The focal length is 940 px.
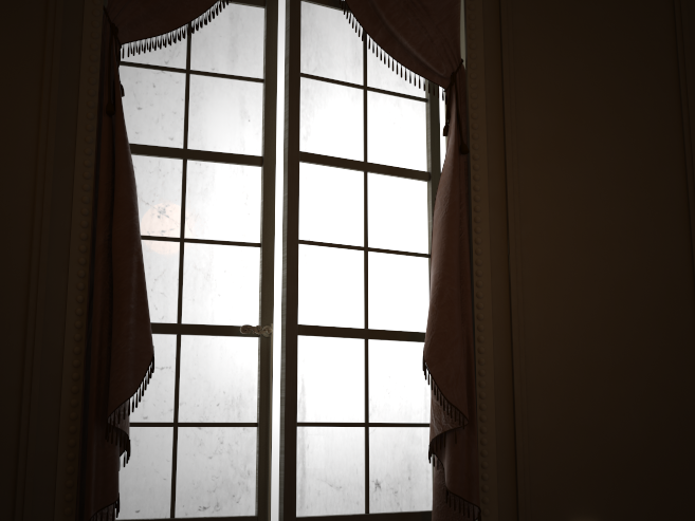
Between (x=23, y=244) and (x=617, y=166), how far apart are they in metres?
2.06

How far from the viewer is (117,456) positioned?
278 centimetres

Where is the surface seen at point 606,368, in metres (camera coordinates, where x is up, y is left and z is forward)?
(-0.38, -0.91, 3.27)

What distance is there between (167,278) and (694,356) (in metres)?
1.85

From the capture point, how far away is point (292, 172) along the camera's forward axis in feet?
10.8

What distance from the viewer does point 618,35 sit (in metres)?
3.50

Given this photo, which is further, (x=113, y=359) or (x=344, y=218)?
(x=344, y=218)

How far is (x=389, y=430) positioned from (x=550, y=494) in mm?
592

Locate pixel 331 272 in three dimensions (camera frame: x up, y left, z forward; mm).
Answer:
(-41, 56, 3333)

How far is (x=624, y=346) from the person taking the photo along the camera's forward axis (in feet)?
10.8

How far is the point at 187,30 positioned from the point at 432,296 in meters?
1.23

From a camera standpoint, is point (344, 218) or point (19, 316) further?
point (344, 218)

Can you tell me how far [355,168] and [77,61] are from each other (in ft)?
3.42

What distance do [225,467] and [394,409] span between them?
2.06 ft

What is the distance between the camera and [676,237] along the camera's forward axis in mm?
3346

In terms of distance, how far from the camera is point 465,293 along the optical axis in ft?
10.6

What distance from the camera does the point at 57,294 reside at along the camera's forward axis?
282 centimetres

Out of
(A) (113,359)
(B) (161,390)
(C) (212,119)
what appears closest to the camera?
(A) (113,359)

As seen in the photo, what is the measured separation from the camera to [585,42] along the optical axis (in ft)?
11.5

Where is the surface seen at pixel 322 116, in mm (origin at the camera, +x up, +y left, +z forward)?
(525, 93, 3422)

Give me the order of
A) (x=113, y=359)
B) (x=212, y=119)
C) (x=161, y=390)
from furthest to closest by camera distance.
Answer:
1. (x=212, y=119)
2. (x=161, y=390)
3. (x=113, y=359)

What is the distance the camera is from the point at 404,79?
3631 mm
